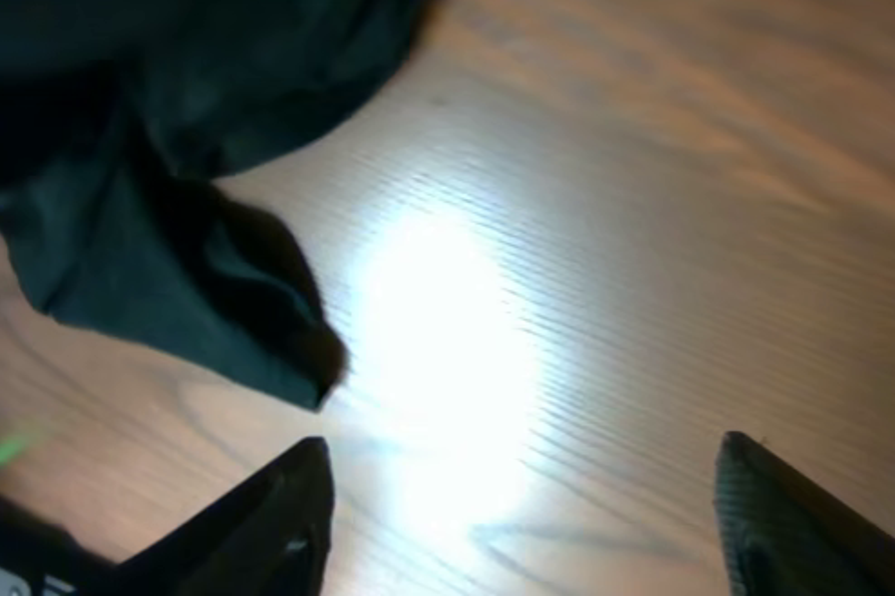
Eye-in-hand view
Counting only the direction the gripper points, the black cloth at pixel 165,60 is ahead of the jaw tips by 196 millimetres.
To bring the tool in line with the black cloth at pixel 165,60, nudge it left.
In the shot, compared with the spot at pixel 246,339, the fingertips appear lower.
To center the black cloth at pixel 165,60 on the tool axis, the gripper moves 156 millimetres to the left and 47 millimetres up.
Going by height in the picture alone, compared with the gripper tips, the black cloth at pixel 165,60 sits higher.
